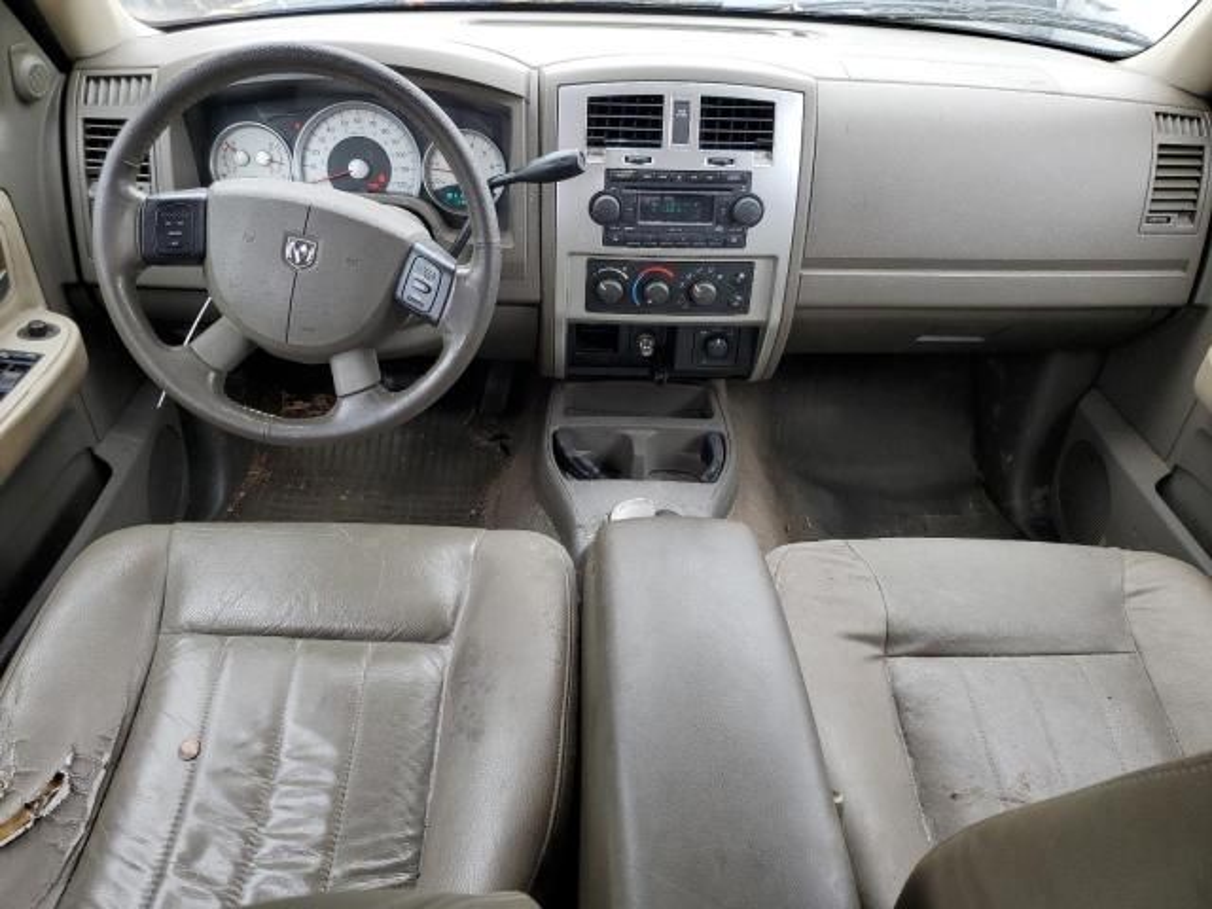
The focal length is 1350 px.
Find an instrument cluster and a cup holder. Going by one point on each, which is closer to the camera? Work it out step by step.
Instrument cluster: at (347, 148), depth ≈ 147.4 cm
Cup holder: at (641, 453), depth ≈ 170.0 cm
Depths: 147.4 < 170.0
Closer: instrument cluster
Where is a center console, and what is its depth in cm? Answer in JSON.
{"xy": [675, 226], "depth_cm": 150.1}
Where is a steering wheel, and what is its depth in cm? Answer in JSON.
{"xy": [294, 260], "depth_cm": 123.5}
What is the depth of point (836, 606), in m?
1.27
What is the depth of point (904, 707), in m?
1.22
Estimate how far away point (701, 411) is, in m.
1.78
